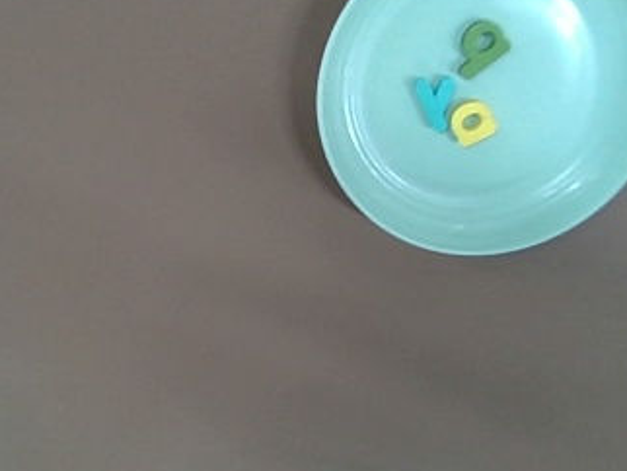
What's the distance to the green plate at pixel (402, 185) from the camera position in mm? About 477 millimetres.
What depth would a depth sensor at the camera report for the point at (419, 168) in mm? About 474 millimetres.
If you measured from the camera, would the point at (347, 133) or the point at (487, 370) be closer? The point at (347, 133).
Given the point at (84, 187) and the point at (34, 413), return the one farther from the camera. The point at (34, 413).
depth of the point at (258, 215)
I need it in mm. About 490 millimetres.
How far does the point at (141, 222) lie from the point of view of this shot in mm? About 490 millimetres.
